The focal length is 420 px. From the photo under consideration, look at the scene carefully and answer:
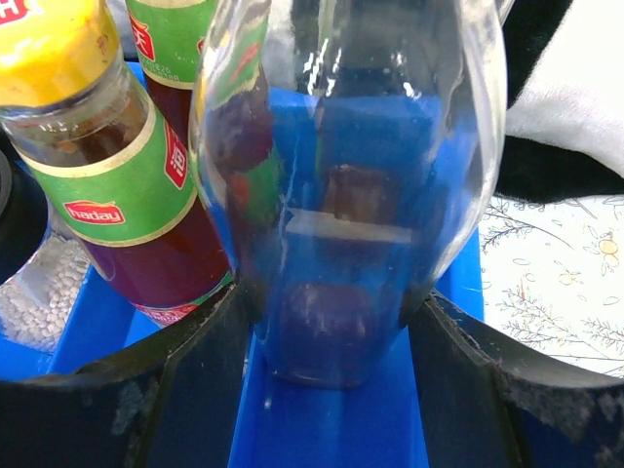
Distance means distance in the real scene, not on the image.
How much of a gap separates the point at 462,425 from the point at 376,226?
0.148 feet

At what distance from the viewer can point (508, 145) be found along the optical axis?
283mm

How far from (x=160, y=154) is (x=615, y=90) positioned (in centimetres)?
23.3

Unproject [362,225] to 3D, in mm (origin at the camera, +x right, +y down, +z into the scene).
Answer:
(9, -2, 79)

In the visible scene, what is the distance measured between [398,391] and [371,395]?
0.048ft

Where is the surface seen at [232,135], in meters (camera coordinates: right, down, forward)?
(-0.014, -0.018, 0.076)

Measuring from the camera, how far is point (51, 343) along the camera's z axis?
0.713 ft

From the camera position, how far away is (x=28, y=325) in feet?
0.640

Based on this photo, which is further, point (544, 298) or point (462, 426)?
point (544, 298)

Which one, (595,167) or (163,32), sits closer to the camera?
(163,32)

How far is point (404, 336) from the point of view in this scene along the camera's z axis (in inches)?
9.43

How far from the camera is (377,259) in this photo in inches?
3.34

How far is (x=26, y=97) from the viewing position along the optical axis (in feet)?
0.266

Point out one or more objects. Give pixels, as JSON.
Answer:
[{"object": "glass bottle", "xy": [353, 145]}]

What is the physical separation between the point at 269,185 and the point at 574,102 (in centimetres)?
22.7

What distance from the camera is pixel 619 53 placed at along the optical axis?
204mm

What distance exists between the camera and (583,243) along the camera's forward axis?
10.71 inches

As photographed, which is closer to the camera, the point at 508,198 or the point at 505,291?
the point at 505,291
